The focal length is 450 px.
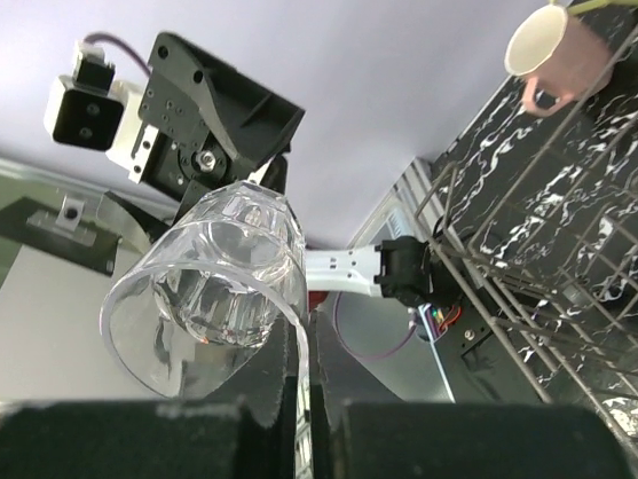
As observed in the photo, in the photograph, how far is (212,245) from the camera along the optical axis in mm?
132

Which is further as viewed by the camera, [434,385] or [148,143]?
[434,385]

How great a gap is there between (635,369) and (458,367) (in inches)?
9.32

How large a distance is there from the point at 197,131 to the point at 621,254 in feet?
1.535

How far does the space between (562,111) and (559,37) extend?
5.16 inches

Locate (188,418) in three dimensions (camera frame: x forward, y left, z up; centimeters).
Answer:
(3.5, 1.1, -1.4)

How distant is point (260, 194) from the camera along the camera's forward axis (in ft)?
0.602

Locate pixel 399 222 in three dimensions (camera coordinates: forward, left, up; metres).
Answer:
(0.889, -0.157, 0.032)

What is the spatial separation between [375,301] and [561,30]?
21.38 inches

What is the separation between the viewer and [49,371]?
1910 mm

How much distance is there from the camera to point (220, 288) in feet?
0.544

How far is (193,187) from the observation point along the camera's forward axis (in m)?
0.316

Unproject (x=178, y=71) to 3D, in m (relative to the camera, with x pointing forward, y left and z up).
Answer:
(0.273, 0.086, 0.102)

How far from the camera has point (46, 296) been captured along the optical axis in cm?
208.5

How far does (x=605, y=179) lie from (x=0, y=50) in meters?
0.858

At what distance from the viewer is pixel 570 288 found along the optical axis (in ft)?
1.757

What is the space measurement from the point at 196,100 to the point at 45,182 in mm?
690

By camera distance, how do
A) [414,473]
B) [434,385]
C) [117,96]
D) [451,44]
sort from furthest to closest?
[451,44]
[434,385]
[117,96]
[414,473]

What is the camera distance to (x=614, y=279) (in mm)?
494

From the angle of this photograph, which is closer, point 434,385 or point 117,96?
point 117,96

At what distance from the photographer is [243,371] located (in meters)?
0.088

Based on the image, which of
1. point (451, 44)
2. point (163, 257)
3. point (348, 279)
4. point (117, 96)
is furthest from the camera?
point (451, 44)
